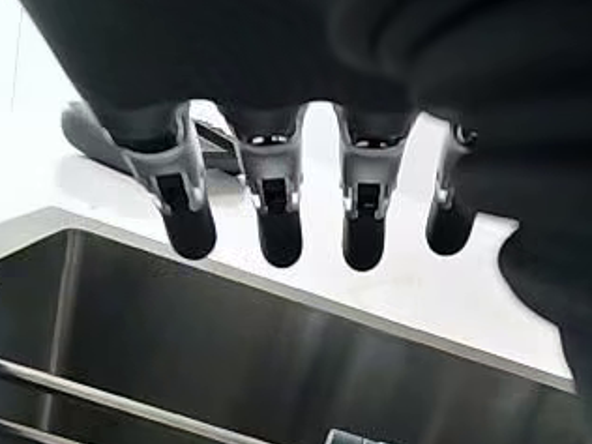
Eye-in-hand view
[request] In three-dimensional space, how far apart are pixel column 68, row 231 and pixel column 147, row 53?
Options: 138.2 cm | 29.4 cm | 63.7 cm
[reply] 29.4 cm
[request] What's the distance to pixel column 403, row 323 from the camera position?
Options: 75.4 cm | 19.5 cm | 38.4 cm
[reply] 38.4 cm
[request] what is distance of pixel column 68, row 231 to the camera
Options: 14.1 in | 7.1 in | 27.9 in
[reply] 14.1 in
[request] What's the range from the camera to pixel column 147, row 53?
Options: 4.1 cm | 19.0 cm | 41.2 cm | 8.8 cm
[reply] 8.8 cm
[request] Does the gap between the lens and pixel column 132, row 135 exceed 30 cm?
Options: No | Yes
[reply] No
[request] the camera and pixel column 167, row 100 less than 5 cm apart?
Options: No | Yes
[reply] No
